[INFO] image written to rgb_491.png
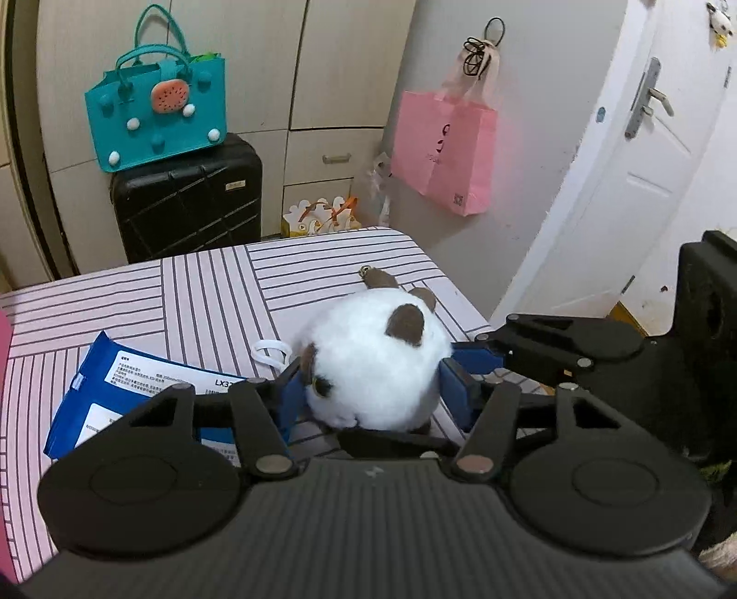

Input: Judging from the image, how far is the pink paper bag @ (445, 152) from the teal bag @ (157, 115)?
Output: 25.5 inches.
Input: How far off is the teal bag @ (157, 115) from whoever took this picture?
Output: 20.4 inches.
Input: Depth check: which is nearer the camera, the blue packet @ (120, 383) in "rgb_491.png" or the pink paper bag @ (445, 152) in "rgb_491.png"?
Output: The blue packet.
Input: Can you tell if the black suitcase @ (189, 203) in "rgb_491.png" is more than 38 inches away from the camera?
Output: No.
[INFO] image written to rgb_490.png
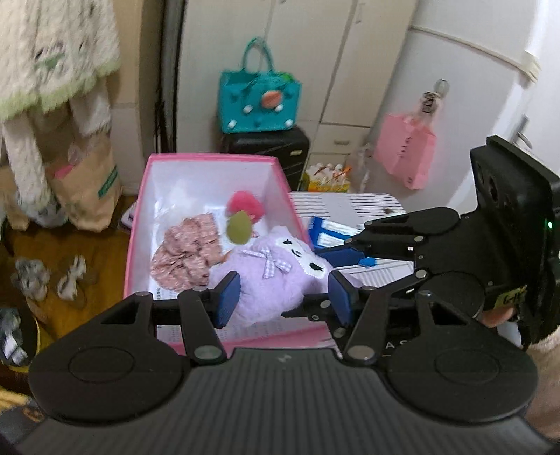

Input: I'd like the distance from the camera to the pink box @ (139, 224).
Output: 11.2 inches.
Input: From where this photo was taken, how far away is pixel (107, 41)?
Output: 23.6 inches.
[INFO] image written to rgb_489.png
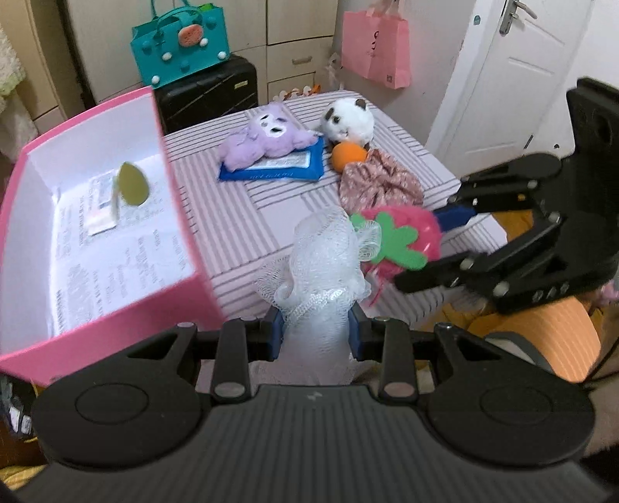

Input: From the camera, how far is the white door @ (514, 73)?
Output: 30.6 inches.
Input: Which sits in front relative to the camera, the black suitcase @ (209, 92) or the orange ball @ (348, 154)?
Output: The orange ball.
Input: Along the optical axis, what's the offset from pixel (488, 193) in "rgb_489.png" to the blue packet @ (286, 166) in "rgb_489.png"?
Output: 6.2 inches.
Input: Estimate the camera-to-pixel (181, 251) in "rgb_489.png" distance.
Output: 10.9 inches.
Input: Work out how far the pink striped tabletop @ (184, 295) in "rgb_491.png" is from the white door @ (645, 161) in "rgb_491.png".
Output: 40.4 inches.
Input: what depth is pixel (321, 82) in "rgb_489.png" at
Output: 47.7 inches.
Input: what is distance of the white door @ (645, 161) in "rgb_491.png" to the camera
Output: 25.9 inches.
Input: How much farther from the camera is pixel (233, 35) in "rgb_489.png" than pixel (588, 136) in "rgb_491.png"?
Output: 12.7 inches.
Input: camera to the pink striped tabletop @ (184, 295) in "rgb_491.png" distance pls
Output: 8.3 inches.
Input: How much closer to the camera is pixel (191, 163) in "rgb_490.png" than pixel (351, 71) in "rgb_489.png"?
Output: 27.3 inches.
